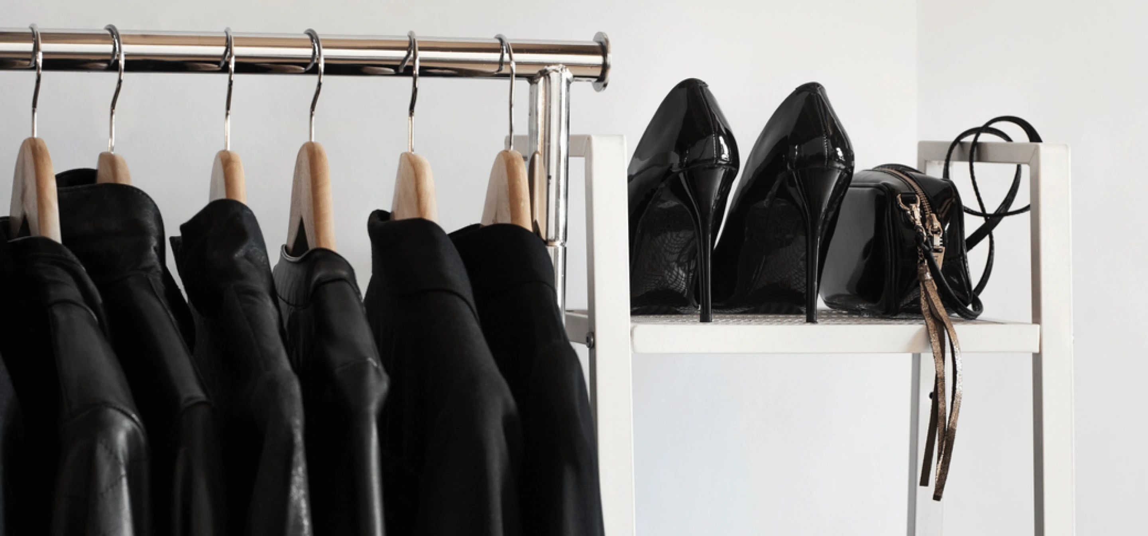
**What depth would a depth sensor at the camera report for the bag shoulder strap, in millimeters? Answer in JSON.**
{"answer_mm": 1104}

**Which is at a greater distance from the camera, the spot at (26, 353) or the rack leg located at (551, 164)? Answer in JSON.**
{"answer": "rack leg located at (551, 164)"}

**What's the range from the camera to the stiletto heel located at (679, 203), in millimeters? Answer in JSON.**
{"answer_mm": 1130}

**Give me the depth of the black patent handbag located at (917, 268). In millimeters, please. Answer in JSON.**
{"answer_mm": 1071}

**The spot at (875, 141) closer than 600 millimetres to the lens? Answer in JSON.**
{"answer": false}

